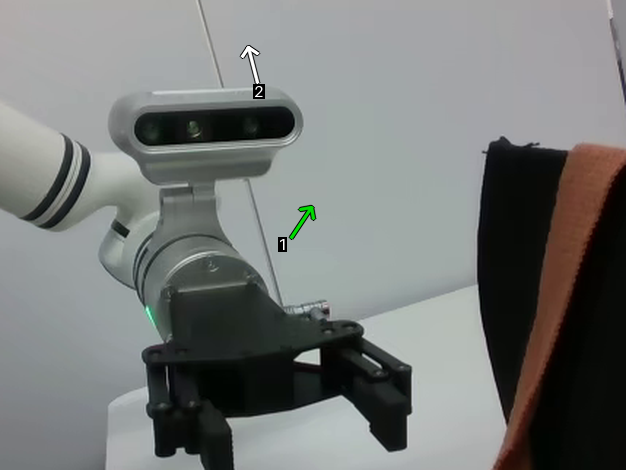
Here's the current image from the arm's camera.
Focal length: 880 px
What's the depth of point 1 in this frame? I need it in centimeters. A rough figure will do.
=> About 89 cm.
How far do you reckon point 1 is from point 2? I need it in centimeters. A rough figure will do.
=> About 17 cm.
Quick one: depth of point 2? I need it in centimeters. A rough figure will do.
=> About 86 cm.
